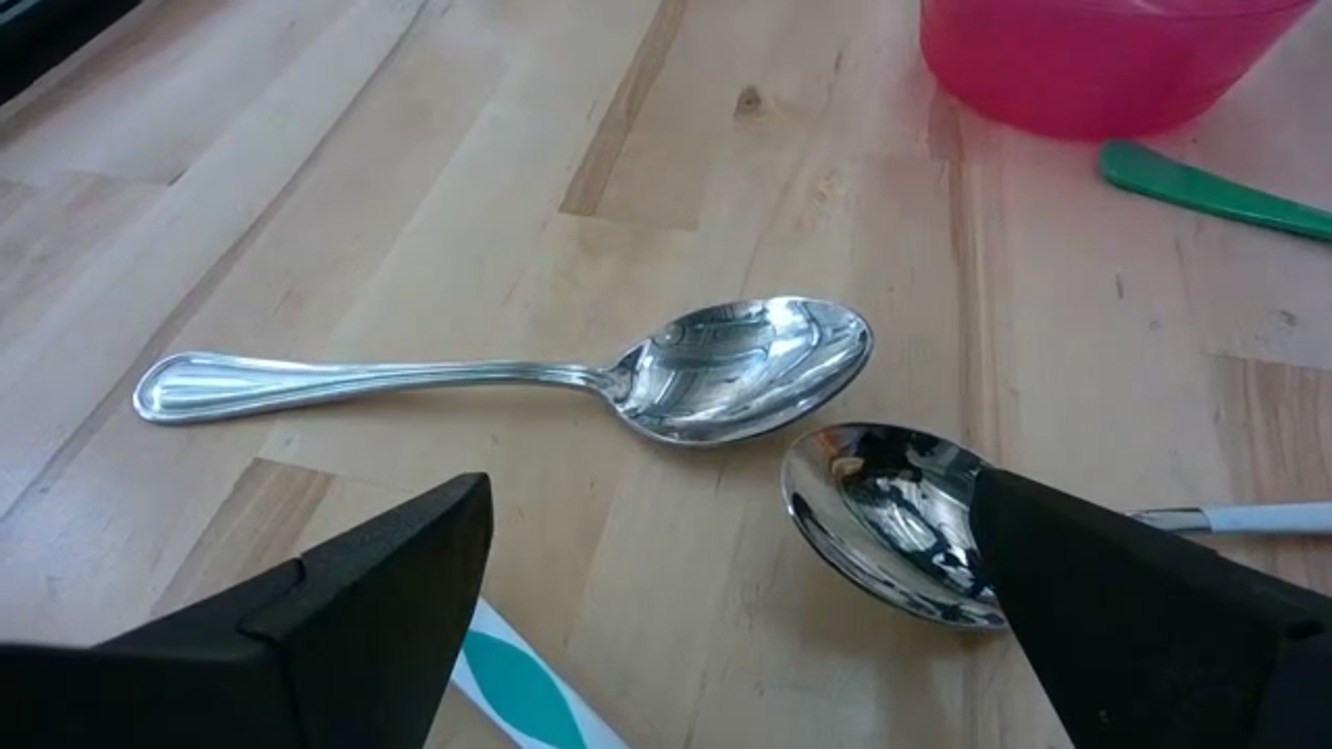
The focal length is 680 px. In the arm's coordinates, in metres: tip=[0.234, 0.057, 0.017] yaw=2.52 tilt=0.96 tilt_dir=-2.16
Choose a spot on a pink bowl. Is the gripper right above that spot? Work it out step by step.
Pink bowl: pixel (1079, 69)
Spot straight below the gripper: (728, 579)
Error right in the image ≈ 0.109 m
Error up in the image ≈ 0.140 m
Image right, in the arm's axes = (cos(yaw), sin(yaw)) = (cos(2.52), sin(2.52)) = (-0.813, 0.582)
Image up, in the arm's axes = (-sin(yaw), cos(yaw)) = (-0.582, -0.813)
Move = error right × image right + error up × image up = 0.109 × (-0.813, 0.582) + 0.140 × (-0.582, -0.813) = (-0.170, -0.050) m
New position = tip + move = (0.234, 0.057) + (-0.170, -0.050) = (0.064, 0.007) m
Distance to move = √((-0.170)² + (-0.050)²) = 0.177 m
Lined up (within 0.02 m)? 0.177 ≥ 0.02, so no
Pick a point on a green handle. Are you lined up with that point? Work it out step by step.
Green handle: pixel (1139, 169)
Spot straight below the gripper: (728, 579)
Error right in the image ≈ 0.133 m
Error up in the image ≈ 0.124 m
Image right, in the arm's axes = (cos(yaw), sin(yaw)) = (cos(2.52), sin(2.52)) = (-0.813, 0.582)
Image up, in the arm's axes = (-sin(yaw), cos(yaw)) = (-0.582, -0.813)
Move = error right × image right + error up × image up = 0.133 × (-0.813, 0.582) + 0.124 × (-0.582, -0.813) = (-0.180, -0.023) m
New position = tip + move = (0.234, 0.057) + (-0.180, -0.023) = (0.054, 0.034) m
Distance to move = √((-0.180)² + (-0.023)²) = 0.181 m
Lined up (within 0.02 m)? 0.181 ≥ 0.02, so no
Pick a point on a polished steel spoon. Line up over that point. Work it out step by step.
Polished steel spoon: pixel (752, 360)
Spot straight below the gripper: (728, 579)
Error right in the image ≈ 0.007 m
Error up in the image ≈ 0.043 m
Image right, in the arm's axes = (cos(yaw), sin(yaw)) = (cos(2.52), sin(2.52)) = (-0.813, 0.582)
Image up, in the arm's axes = (-sin(yaw), cos(yaw)) = (-0.582, -0.813)
Move = error right × image right + error up × image up = 0.007 × (-0.813, 0.582) + 0.043 × (-0.582, -0.813) = (-0.031, -0.031) m
New position = tip + move = (0.234, 0.057) + (-0.031, -0.031) = (0.203, 0.026) m
Distance to move = √((-0.031)² + (-0.031)²) = 0.044 m
Lined up before the move (within 0.02 m)? 0.044 ≥ 0.02, so no
